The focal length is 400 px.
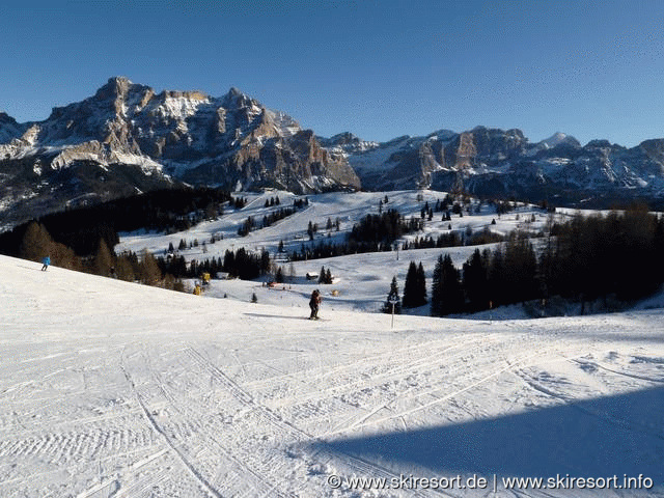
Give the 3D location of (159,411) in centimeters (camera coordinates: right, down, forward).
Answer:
(-346, 326, 797)

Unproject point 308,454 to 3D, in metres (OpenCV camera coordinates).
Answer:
(-0.37, 3.24, 6.27)

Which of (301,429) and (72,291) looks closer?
(301,429)

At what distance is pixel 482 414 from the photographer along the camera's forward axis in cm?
768

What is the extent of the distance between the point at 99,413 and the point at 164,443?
2.19m

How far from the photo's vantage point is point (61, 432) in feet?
23.0

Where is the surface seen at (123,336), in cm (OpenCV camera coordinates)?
(-814, 343, 1555)

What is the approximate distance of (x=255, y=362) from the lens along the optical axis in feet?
38.1

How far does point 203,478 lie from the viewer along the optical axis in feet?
18.6

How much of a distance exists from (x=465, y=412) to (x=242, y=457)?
14.2ft

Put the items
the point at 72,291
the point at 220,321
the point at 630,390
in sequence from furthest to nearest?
1. the point at 72,291
2. the point at 220,321
3. the point at 630,390

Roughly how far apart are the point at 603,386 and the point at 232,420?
27.4 ft

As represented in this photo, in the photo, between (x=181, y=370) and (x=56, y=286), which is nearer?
(x=181, y=370)

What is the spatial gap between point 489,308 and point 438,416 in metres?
57.6

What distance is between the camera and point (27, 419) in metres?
7.54

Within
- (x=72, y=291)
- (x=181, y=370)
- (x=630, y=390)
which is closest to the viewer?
(x=630, y=390)

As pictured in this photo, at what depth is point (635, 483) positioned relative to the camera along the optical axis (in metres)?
5.48

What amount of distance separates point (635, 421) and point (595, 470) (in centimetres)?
229

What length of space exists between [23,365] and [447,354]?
12535 mm

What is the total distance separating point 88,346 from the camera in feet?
45.4

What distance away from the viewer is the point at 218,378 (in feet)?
33.3

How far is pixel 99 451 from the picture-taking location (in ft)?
20.7

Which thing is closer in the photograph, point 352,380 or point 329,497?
point 329,497
